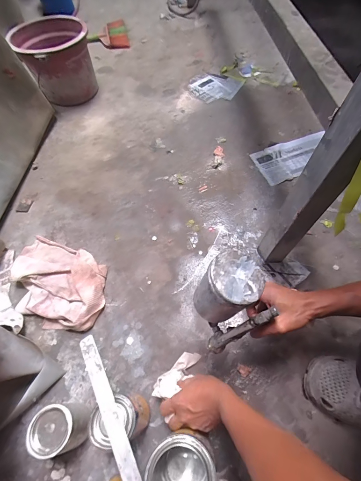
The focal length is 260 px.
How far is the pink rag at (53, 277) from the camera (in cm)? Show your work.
Opposite edges: (9, 278), (106, 278)
Real size: about 24.4 cm
Size in pixels = 106 - 9 = 97 px
Depth = focal length * real size / size in pixels = 260 * 24.4 / 97 = 65.4 cm
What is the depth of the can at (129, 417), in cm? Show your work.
Opposite edges: (89, 422), (149, 422)
Real size: about 10.7 cm
Size in pixels = 149 - 89 = 60 px
Depth = focal length * real size / size in pixels = 260 * 10.7 / 60 = 46.4 cm
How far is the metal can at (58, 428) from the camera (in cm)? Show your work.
Opposite edges: (26, 432), (88, 431)
Real size: about 11.3 cm
Size in pixels = sqrt((88 - 26)^2 + (432 - 431)^2) = 62 px
Depth = focal length * real size / size in pixels = 260 * 11.3 / 62 = 47.4 cm
